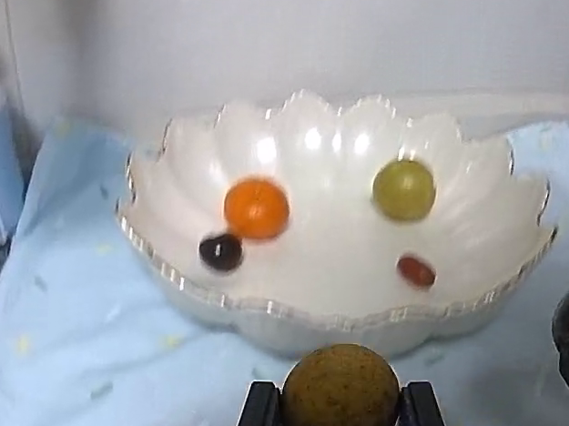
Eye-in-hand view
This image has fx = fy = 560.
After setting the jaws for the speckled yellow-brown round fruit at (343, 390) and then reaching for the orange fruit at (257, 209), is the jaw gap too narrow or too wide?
too narrow

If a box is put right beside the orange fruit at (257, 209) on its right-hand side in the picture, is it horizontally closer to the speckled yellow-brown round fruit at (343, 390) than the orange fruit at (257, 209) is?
yes

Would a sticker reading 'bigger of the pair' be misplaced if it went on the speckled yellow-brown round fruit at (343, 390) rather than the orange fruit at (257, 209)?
yes

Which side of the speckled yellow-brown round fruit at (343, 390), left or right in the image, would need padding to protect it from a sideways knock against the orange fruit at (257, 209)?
left

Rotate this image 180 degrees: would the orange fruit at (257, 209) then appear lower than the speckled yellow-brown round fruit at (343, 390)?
yes

